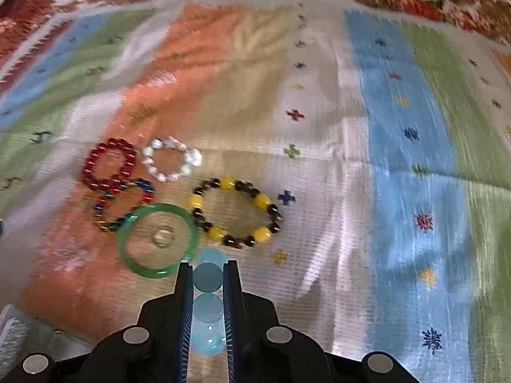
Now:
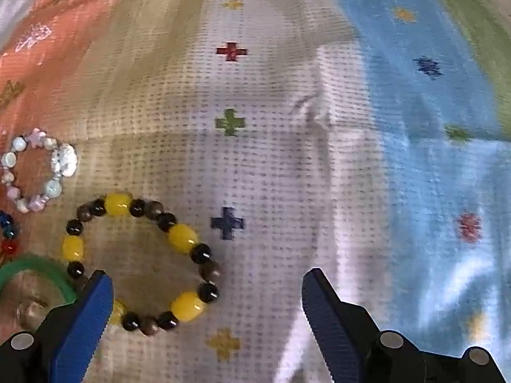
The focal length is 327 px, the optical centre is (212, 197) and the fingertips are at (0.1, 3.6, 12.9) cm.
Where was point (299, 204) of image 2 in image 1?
[324, 195]
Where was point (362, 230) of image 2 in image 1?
[356, 212]
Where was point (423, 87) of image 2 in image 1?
[403, 145]
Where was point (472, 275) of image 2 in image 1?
[424, 248]
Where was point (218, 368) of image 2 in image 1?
[273, 270]
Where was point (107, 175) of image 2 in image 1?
[220, 169]
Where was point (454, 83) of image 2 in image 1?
[426, 144]
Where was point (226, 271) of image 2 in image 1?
[284, 220]
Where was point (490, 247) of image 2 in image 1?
[438, 235]
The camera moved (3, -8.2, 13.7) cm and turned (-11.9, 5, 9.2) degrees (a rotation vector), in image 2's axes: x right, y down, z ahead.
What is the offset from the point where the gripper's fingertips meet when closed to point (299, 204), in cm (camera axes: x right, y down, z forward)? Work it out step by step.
Match in image 1: (324, 195)
Lens distortion: small
With the camera's turn undone = (324, 195) rotated by (11.9, -5, -9.2) degrees = (288, 111)
Shift in y = 111 − 204 = -93 px
Pixels from centre = 111 − 197 = -86 px
Depth = (focal length × move down − pixels from centre × move ahead) ÷ shift = (327 × (-8.2) − (-86) × 13.7) ÷ (-93) = (-2681.4 − (-1178.2)) ÷ (-93) = -1503.2 ÷ (-93) = 16.2 cm
Right of the camera = (x − centre x) × depth ÷ focal length = (299 − 212) × 16.2 ÷ 327 = 4.3 cm
Down from the camera = (y − centre y) × depth ÷ focal length = (204 − 197) × 16.2 ÷ 327 = 0.3 cm
From the fingertips = (right, down, depth) − fingertips = (4.3, 0.3, 16.2) − (0.1, 3.6, 12.9) = (4.2, -3.3, 3.3) cm
Between the fingers? no
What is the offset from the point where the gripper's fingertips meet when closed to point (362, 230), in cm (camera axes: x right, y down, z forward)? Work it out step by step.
Match in image 1: (356, 212)
Lens distortion: significant, but it mostly cancels in the depth
With the camera's turn undone = (356, 212) rotated by (11.9, -5, -9.2) degrees = (321, 124)
Shift in y = 124 − 230 = -106 px
Pixels from centre = 124 − 197 = -73 px
Depth = (focal length × move down − pixels from centre × move ahead) ÷ shift = (327 × (-8.2) − (-73) × 13.7) ÷ (-106) = (-2681.4 − (-1000.1)) ÷ (-106) = -1681.3 ÷ (-106) = 15.9 cm
Right of the camera ≈ 8.0 cm
Down from the camera ≈ 1.8 cm
From the fingertips = (right, down, depth) − fingertips = (8.0, 1.8, 15.9) − (0.1, 3.6, 12.9) = (7.9, -1.8, 3.0) cm
Between the fingers? no
